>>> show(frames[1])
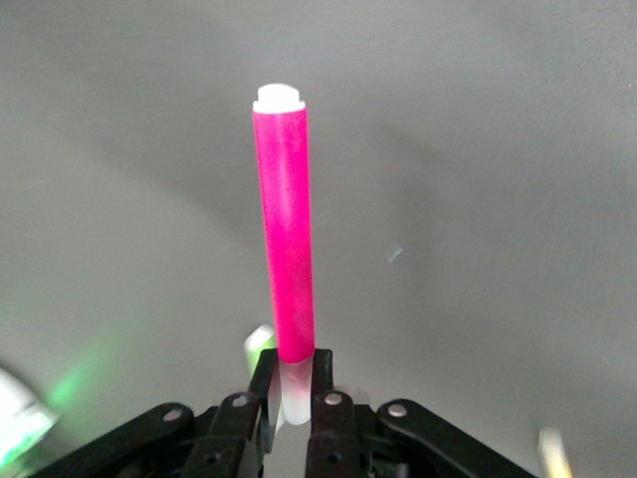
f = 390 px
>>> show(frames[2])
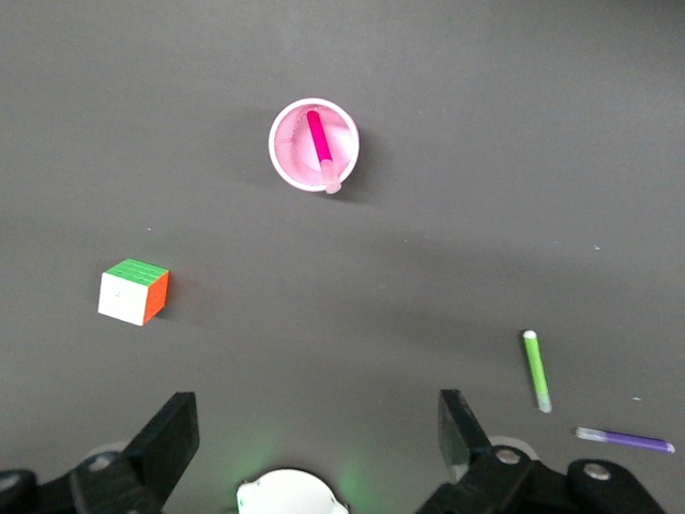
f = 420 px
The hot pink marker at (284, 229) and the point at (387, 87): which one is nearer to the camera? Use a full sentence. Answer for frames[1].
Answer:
From the camera's viewpoint, the closer of the hot pink marker at (284, 229) and the point at (387, 87) is the hot pink marker at (284, 229).
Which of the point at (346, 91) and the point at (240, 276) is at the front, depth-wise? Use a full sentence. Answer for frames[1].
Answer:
Checking the point at (346, 91) against the point at (240, 276), the one with less depth is the point at (346, 91).
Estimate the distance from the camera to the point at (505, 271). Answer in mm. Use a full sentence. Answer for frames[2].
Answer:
From the lens, the point at (505, 271) is about 539 mm away.
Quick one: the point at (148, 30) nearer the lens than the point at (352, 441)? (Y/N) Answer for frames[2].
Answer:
Y
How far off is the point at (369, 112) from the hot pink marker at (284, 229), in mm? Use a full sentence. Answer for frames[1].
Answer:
Measured point to point, the hot pink marker at (284, 229) and the point at (369, 112) are 123 mm apart.
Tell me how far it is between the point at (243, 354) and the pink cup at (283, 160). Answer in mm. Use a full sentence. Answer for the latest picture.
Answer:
In the real scene, the point at (243, 354) and the pink cup at (283, 160) are separated by 311 mm, point to point.
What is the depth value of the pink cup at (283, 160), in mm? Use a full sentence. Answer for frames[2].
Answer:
The camera is separated from the pink cup at (283, 160) by 446 mm.
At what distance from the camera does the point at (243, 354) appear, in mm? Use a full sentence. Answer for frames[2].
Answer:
The camera sees the point at (243, 354) at a depth of 615 mm.
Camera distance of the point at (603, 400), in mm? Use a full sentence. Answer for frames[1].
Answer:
The camera is separated from the point at (603, 400) by 276 mm.
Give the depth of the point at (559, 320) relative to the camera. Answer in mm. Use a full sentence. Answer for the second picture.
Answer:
The range from the camera to the point at (559, 320) is 556 mm.
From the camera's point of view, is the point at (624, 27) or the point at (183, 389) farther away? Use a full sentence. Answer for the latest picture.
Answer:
Between the point at (624, 27) and the point at (183, 389), the one that lies farther from the camera is the point at (183, 389).
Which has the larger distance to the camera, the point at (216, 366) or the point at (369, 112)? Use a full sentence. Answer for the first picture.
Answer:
Of the point at (216, 366) and the point at (369, 112), the more distant from the viewpoint is the point at (216, 366).
